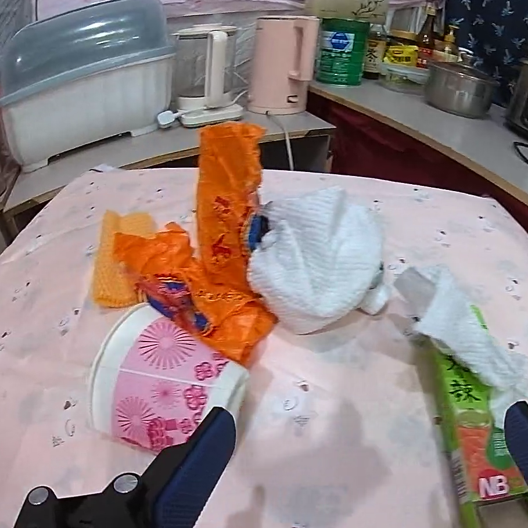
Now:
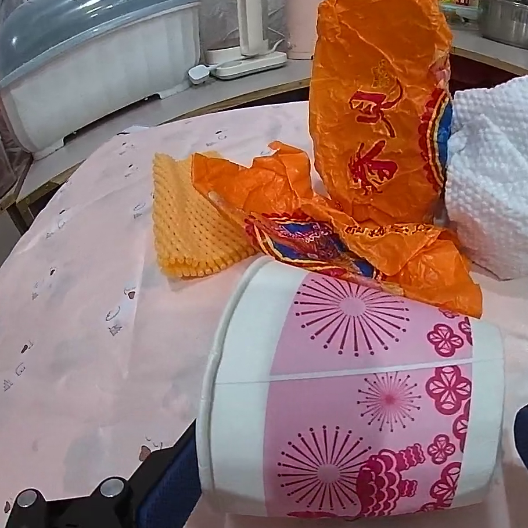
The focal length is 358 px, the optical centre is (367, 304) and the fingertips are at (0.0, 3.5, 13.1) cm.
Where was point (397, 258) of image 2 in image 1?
[219, 315]
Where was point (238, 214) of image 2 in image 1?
[136, 276]
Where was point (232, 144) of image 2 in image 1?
[163, 204]
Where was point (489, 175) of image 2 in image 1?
[279, 264]
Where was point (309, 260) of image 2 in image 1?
[169, 310]
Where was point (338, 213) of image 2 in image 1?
[196, 280]
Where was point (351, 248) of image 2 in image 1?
[197, 305]
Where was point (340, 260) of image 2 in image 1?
[188, 312]
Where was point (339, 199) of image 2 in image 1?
[205, 267]
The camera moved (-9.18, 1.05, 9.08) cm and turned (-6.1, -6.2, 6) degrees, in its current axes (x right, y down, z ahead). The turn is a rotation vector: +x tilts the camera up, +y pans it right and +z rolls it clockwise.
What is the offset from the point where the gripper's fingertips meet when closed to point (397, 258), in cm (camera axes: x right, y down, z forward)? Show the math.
Match in image 1: (219, 315)
Lens distortion: too large to triangulate
Estimated depth: about 15.8 cm
Right of the camera = (x - centre x) * depth / focal length = (397 - 367) * 15.8 / 358 = 1.3 cm
Down from the camera = (y - centre y) * depth / focal length = (258 - 304) * 15.8 / 358 = -2.0 cm
From the fingertips = (right, down, depth) - fingertips = (1.3, -2.0, 15.8) - (0.0, 3.5, 13.1) = (1.3, -5.5, 2.7) cm
Between the fingers? no
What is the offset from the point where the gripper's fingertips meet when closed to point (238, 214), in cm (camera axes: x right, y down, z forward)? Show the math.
Match in image 1: (136, 276)
Lens distortion: too large to triangulate
Estimated depth: about 15.0 cm
Right of the camera: about -5.8 cm
Down from the camera: about -4.1 cm
From the fingertips = (right, down, depth) - fingertips = (-5.8, -4.1, 15.0) - (0.0, 3.5, 13.1) = (-5.8, -7.6, 1.9) cm
Between the fingers? no
